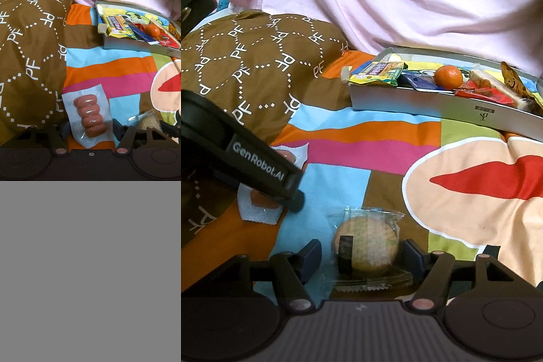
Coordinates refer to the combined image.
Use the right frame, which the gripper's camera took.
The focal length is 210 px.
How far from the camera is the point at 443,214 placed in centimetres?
17.7

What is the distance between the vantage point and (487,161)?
0.615 ft

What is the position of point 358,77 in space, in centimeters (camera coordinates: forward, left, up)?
(23.1, 0.4, 12.4)

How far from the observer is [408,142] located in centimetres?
21.4

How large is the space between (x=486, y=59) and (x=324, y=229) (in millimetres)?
460

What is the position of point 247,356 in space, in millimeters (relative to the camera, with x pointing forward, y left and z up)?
(29, 26, -39)

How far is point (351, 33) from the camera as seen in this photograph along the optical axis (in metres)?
0.37

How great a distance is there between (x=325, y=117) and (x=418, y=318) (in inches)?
10.89

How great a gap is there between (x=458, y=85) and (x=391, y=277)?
224 millimetres

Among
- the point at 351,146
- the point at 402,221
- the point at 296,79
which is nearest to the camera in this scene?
the point at 402,221

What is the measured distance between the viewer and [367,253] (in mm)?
122

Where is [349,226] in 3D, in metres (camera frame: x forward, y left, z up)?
(0.134, 0.008, -0.029)

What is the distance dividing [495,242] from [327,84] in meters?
0.32

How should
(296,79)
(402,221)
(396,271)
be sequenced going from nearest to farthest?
(396,271) < (402,221) < (296,79)

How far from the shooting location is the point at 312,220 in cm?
17.1

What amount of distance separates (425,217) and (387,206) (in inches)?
1.39

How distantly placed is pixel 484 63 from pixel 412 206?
1.256 feet

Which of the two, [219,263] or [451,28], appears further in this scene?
[451,28]

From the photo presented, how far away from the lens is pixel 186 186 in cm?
15.3

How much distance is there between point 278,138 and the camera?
0.810 feet

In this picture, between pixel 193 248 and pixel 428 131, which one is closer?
pixel 193 248

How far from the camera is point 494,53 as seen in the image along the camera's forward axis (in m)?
0.33

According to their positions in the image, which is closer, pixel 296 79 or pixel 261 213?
pixel 261 213
